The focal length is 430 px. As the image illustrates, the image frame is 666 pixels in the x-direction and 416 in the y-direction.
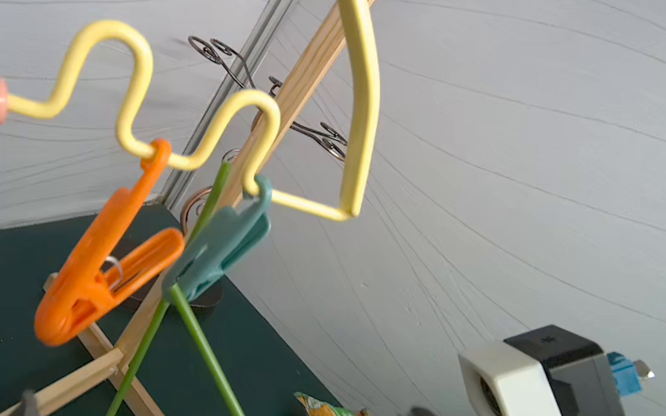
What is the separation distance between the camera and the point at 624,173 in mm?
640

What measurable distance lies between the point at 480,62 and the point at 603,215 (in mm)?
240

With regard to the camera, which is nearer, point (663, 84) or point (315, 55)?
point (315, 55)

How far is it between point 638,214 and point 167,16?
2.113 ft

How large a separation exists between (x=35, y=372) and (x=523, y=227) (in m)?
0.64

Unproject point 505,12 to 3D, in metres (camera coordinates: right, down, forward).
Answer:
(0.224, -0.252, 0.654)

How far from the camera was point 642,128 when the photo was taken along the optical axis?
62.9cm

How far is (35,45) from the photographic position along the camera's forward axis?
405 millimetres

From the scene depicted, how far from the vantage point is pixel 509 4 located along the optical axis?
25.63 inches

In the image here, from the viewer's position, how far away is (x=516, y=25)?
2.138 ft

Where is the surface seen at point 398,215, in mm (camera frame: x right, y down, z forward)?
(93, 9, 727)

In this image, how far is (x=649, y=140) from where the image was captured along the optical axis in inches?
24.77

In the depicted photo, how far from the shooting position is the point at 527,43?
2.136 ft

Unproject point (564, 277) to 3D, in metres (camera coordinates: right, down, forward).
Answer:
(0.294, 0.085, 0.674)

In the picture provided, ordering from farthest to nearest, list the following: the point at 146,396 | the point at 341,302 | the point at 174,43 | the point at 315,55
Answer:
the point at 341,302, the point at 174,43, the point at 146,396, the point at 315,55

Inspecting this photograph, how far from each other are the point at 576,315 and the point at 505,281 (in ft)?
0.28

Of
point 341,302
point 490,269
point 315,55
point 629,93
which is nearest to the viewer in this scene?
point 315,55

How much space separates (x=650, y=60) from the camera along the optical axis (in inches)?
24.28

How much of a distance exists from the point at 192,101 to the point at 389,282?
0.44 metres

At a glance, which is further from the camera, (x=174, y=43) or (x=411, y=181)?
(x=411, y=181)

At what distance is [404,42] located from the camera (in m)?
0.69

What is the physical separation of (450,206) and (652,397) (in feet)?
1.03

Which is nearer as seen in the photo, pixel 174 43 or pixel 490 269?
pixel 174 43
